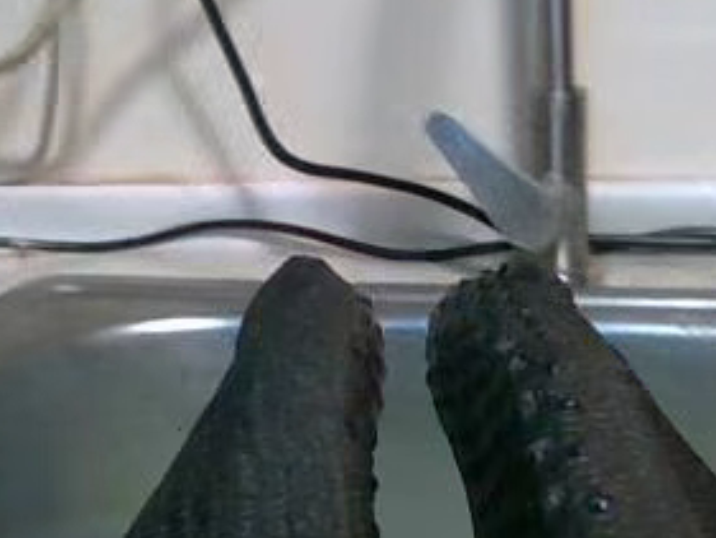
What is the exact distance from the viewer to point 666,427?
74 millimetres

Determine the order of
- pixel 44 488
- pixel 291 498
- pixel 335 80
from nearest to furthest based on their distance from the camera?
pixel 291 498 → pixel 44 488 → pixel 335 80

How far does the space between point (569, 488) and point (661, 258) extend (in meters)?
0.436

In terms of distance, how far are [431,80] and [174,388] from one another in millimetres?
199

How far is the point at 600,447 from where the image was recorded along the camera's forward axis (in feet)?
0.227

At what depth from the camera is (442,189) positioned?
1.731ft

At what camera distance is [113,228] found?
0.567 m

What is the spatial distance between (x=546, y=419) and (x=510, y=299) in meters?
0.018

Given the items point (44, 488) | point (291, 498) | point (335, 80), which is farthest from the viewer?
point (335, 80)

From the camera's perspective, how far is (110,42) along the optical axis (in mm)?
551

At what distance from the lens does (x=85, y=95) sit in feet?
1.851

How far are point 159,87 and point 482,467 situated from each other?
50.1cm

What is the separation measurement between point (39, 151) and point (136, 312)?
6.51 inches

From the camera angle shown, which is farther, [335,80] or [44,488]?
[335,80]

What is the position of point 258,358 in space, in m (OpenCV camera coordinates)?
(-0.008, 0.007, 0.081)

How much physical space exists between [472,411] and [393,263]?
0.426 metres

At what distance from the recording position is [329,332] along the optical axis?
3.37 inches

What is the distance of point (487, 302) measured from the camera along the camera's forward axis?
9.1 centimetres

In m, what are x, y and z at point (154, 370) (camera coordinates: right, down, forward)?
(-0.091, 0.045, 0.455)

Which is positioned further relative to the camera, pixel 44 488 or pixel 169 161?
pixel 169 161

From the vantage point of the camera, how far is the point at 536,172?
447mm

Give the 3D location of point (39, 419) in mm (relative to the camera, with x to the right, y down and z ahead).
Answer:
(-135, 63, 433)
